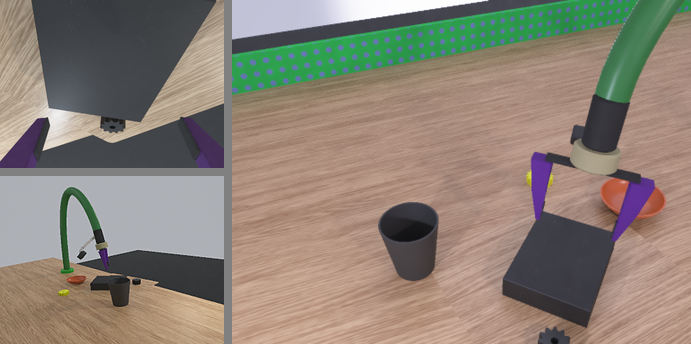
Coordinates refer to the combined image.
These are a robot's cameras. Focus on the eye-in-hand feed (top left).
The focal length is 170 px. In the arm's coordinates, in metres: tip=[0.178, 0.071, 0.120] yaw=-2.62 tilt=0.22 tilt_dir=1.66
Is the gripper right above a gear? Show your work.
Gear: at (112, 124)
Spot straight below the gripper: (116, 72)
Gap right in the picture ≈ 0.001 m
Gap up in the picture ≈ -0.132 m
Picture right, in the arm's axes = (cos(yaw), sin(yaw)) = (cos(-2.62), sin(-2.62)) = (-0.867, -0.498)
Picture up, in the arm's axes = (-sin(yaw), cos(yaw)) = (0.498, -0.867)
Move = gap right * picture right + gap up * picture up = 0.001 * (-0.867, -0.498) + (-0.132) * (0.498, -0.867) = (-0.067, 0.114) m
Goal = tip + move = (0.178, 0.071) + (-0.067, 0.114) = (0.111, 0.185) m
Distance to move = sqrt((-0.067)^2 + 0.114^2) = 0.132 m
Lined up (within 0.02 m)? 0.132 >= 0.02, so no
